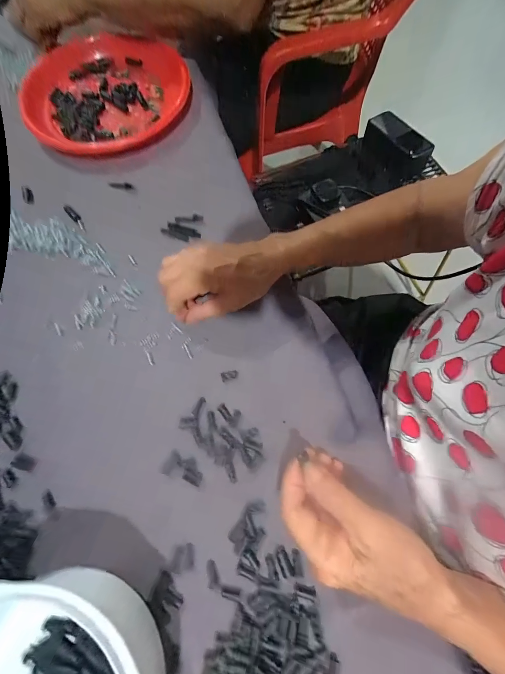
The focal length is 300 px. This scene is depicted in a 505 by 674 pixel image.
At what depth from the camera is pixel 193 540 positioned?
25.5 centimetres

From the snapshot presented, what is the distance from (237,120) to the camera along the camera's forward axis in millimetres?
605

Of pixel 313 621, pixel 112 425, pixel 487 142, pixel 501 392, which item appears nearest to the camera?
pixel 501 392

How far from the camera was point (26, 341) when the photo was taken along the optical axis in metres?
0.309

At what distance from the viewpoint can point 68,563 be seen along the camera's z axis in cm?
24.6

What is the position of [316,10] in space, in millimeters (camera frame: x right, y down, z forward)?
(103, -522, 483)

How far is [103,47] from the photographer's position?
44.8 cm

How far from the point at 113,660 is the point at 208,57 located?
2.337ft

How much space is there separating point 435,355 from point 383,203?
16.2cm

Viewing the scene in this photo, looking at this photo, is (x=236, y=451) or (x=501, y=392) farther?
(x=236, y=451)

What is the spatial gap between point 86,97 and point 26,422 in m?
0.437

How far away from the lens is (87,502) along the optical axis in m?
0.267

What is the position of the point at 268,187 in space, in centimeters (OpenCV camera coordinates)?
(3.0, -28.4, 57.5)

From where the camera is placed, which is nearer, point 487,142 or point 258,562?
point 258,562

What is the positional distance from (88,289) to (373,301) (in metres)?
0.388

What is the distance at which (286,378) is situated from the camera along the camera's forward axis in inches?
12.14

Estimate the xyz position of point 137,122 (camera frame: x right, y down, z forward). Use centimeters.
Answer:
(-15.9, -29.6, 41.7)

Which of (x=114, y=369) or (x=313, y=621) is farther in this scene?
(x=114, y=369)

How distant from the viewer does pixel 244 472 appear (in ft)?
0.885

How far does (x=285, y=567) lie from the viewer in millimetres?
244

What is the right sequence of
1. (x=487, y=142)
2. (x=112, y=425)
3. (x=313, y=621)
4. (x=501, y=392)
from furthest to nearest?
(x=487, y=142)
(x=112, y=425)
(x=313, y=621)
(x=501, y=392)

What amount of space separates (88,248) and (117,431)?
0.213 meters

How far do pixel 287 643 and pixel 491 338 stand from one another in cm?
27.5
